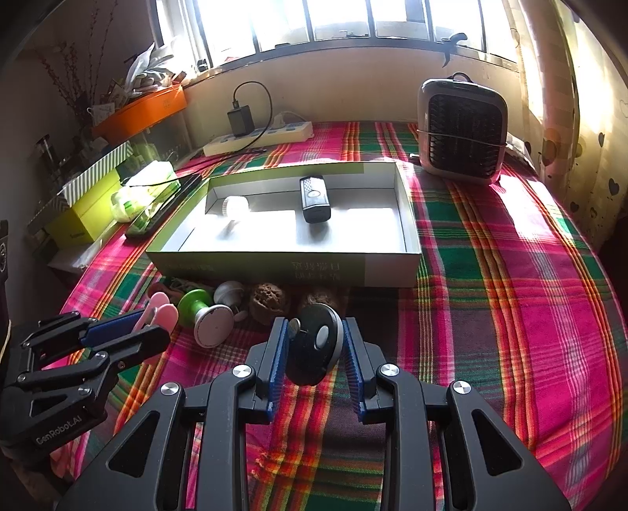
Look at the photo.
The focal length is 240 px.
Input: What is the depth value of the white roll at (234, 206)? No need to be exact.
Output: approximately 26 centimetres
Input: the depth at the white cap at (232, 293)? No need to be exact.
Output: approximately 17 centimetres
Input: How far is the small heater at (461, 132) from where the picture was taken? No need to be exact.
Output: approximately 21 centimetres
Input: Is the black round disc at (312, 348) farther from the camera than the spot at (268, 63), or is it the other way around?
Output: the spot at (268, 63)
